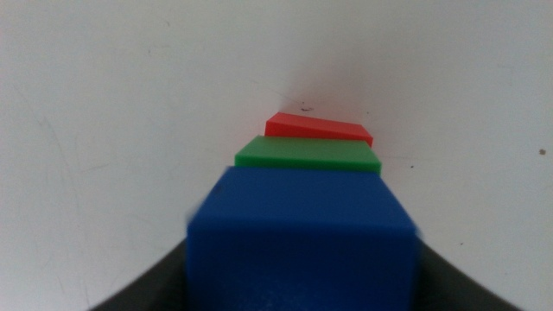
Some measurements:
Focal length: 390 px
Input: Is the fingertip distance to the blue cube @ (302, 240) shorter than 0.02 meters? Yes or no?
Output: no
